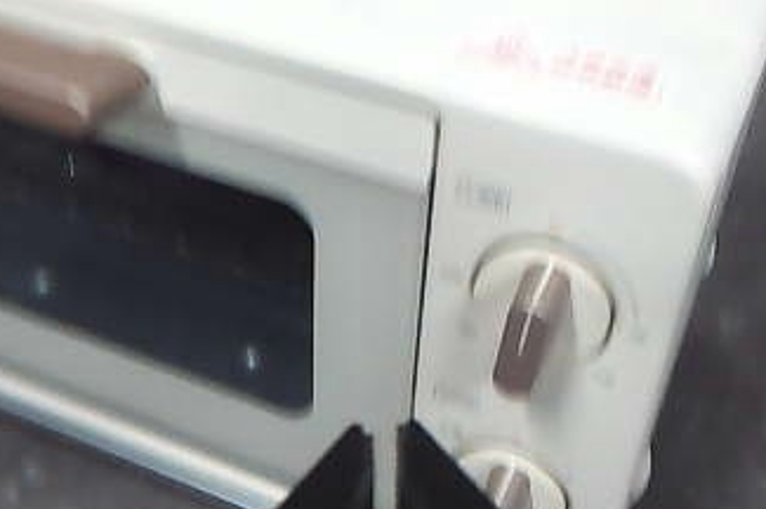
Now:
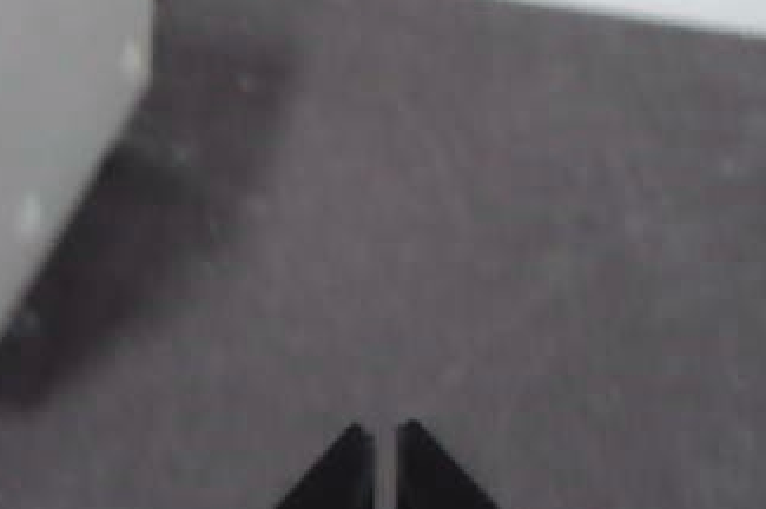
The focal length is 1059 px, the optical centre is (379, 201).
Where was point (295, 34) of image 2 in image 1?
out of view
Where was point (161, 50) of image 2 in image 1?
hidden
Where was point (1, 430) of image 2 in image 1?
out of view
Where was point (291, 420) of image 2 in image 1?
out of view
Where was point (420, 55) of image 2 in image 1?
out of view
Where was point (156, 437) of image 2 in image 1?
out of view
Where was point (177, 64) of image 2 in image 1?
hidden
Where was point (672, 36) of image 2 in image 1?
out of view
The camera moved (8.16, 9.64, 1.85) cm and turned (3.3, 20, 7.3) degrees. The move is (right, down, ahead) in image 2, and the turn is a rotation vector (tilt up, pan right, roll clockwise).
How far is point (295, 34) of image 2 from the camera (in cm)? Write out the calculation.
Same point in image 1: out of view, so can't triangulate
Depth ≈ 61.9 cm
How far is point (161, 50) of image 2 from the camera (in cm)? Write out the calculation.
Same point in image 1: hidden, so can't triangulate
Depth ≈ 57.1 cm
